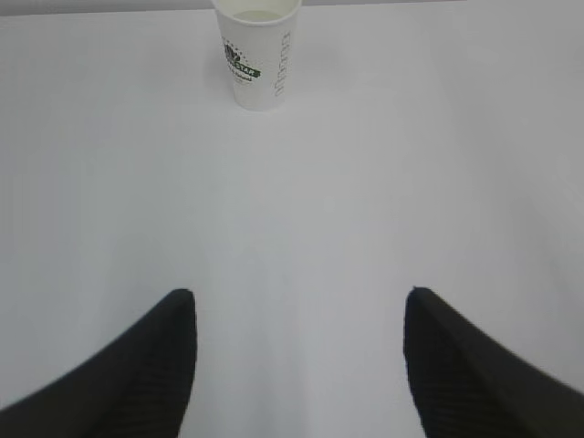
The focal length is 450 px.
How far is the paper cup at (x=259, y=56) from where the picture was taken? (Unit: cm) Looks like 43.0 cm.
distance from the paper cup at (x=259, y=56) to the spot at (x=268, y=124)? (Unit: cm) Roughly 8.0 cm.
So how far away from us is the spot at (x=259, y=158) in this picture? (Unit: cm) Maybe 45.9 cm.
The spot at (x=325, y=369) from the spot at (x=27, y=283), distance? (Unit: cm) 25.1 cm
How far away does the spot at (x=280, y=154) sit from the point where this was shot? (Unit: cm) Close to 46.3 cm.
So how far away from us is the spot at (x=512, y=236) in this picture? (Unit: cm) I'd say 40.7 cm.
